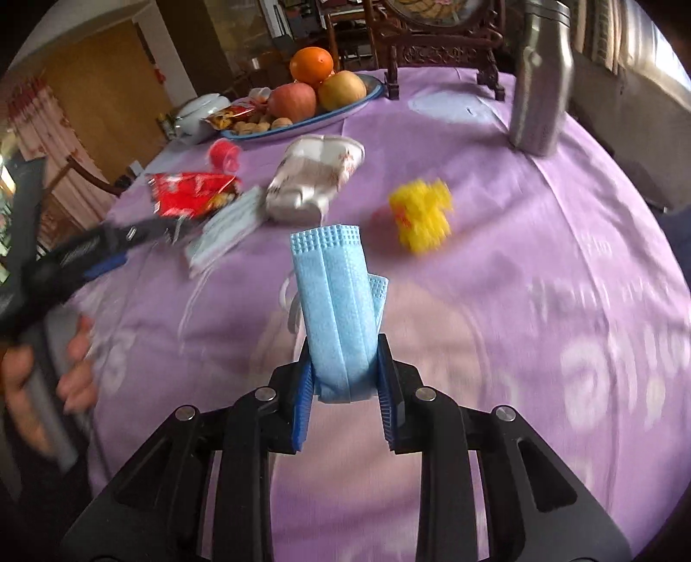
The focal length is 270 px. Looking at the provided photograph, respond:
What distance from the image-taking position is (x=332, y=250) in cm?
10.6

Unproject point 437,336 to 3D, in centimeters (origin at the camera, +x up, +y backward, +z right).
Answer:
(-3.8, -15.9, 5.7)

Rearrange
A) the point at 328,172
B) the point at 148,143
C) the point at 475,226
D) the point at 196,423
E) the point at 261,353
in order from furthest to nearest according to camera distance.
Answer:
the point at 148,143 → the point at 328,172 → the point at 475,226 → the point at 261,353 → the point at 196,423

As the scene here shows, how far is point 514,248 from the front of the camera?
0.181m

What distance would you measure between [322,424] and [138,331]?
0.709ft

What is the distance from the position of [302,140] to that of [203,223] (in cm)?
12.8

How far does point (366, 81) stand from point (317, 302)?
49.9 cm

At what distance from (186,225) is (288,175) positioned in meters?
0.110

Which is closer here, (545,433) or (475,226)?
(545,433)

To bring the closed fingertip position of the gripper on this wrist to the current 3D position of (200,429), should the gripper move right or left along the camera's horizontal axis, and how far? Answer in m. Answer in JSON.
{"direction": "left", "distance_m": 0.045}

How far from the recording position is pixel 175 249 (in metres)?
0.265

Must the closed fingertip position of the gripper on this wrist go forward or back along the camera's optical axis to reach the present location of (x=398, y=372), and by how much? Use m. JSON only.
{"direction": "back", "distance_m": 0.039}

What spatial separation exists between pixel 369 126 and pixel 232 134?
0.796ft

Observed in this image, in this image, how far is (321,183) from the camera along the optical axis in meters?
0.226

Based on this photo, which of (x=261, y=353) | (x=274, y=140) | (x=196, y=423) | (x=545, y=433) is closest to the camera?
(x=196, y=423)

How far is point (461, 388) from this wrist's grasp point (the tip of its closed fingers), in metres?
0.074

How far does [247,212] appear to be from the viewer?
238 mm

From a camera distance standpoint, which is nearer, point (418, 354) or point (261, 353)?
point (418, 354)

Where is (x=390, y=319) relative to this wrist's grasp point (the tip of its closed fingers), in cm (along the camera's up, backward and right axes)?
(0.8, -4.2, 2.7)

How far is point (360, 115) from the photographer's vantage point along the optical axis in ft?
1.189

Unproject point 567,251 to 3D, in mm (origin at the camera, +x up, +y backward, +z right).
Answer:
(21, -167, 187)

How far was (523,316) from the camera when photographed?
151 millimetres

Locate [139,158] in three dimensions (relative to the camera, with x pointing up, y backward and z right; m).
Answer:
(0.932, -1.471, -1.636)

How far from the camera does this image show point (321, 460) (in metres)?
0.129

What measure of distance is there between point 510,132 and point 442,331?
28.7 cm

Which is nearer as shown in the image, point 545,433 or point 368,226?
point 545,433

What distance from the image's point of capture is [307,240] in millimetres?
107
